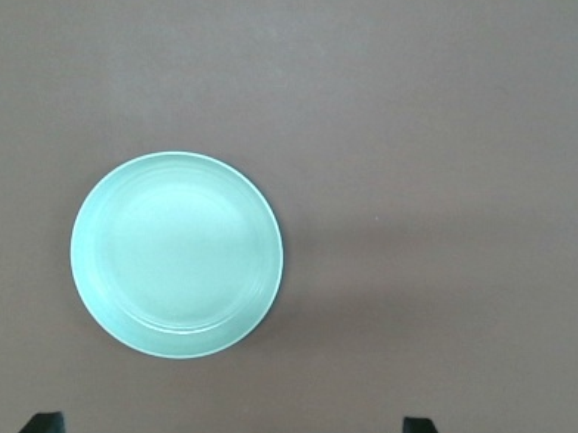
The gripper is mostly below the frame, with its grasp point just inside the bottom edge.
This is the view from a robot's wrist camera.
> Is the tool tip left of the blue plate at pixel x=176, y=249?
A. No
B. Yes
A
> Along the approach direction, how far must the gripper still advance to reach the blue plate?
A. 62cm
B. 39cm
B
